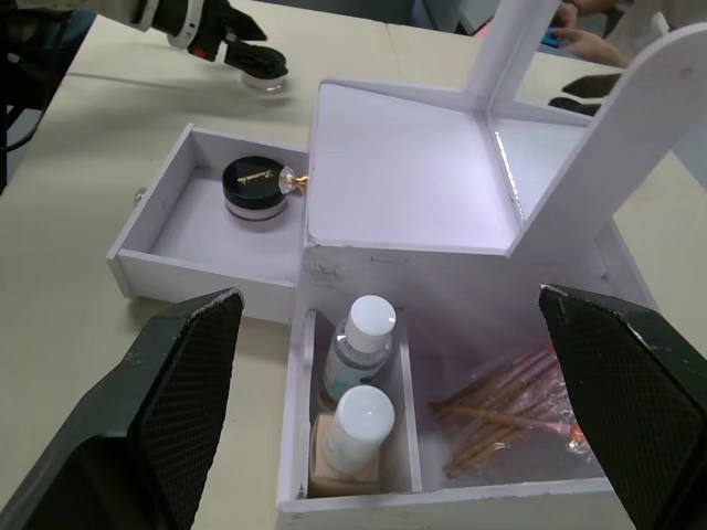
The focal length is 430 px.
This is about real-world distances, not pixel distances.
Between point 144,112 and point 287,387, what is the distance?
0.336 metres

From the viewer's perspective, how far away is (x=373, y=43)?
0.651 m

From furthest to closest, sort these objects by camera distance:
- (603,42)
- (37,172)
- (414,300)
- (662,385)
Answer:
(603,42)
(37,172)
(414,300)
(662,385)

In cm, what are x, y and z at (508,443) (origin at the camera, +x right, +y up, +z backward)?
(9.3, -10.9, -25.6)

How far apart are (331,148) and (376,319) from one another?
0.122 meters

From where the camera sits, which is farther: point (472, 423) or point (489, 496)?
point (472, 423)

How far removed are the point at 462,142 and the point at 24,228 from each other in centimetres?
34.3

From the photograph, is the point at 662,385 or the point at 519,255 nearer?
the point at 662,385

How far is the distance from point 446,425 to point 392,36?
0.606m

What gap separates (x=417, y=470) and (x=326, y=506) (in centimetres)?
4.7

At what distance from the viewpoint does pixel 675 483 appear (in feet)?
0.201

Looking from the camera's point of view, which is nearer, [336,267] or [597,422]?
[597,422]

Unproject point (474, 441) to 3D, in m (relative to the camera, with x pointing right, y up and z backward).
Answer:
(0.077, -0.114, -0.271)

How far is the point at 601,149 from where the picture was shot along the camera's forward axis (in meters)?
0.178

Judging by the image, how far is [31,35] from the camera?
827 millimetres

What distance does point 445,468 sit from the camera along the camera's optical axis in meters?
0.269

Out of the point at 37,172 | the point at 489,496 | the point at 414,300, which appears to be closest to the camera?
the point at 489,496

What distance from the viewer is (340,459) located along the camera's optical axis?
0.194 meters

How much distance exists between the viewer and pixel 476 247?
0.778ft

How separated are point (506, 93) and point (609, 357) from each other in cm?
30.4

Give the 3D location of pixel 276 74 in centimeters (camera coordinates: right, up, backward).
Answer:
(-8.9, 21.8, -50.9)

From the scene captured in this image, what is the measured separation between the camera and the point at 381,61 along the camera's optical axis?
0.622 meters

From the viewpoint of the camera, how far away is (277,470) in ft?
0.880
